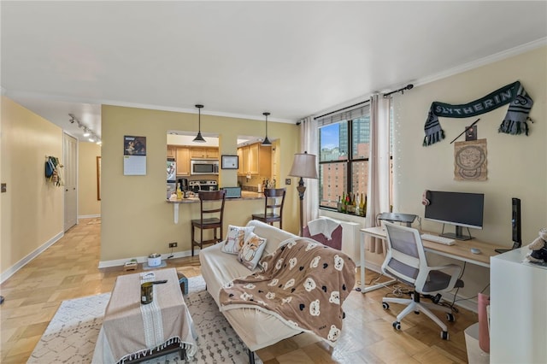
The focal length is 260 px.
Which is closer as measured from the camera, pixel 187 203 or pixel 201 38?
pixel 201 38

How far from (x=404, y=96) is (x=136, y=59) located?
3.12 meters

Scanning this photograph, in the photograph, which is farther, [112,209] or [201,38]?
[112,209]

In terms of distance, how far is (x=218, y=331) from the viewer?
232 cm

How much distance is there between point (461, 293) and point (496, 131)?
5.60ft

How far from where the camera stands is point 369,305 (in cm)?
280

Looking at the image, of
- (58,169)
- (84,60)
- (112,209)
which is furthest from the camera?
(58,169)

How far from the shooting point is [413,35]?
2133 millimetres

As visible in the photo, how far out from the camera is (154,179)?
426cm

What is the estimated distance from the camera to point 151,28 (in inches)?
79.7

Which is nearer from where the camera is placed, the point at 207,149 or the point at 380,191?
the point at 380,191

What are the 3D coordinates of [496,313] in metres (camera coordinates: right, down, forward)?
(1.34, 0.79, 1.57)

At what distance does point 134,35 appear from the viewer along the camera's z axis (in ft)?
6.95

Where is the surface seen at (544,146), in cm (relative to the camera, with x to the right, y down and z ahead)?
(230, -30, 220)

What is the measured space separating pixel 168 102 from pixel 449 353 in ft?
14.5

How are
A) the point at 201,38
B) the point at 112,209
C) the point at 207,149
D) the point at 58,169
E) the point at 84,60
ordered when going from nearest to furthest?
the point at 201,38 → the point at 84,60 → the point at 112,209 → the point at 58,169 → the point at 207,149

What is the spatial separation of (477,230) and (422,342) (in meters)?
1.28

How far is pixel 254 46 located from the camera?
2.30m

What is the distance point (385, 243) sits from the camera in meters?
3.45

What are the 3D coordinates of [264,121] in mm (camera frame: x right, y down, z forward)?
(-177, -1191, 5133)

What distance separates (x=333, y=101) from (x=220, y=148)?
2136 millimetres

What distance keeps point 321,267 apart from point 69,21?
2663mm

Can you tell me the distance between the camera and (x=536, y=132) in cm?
225
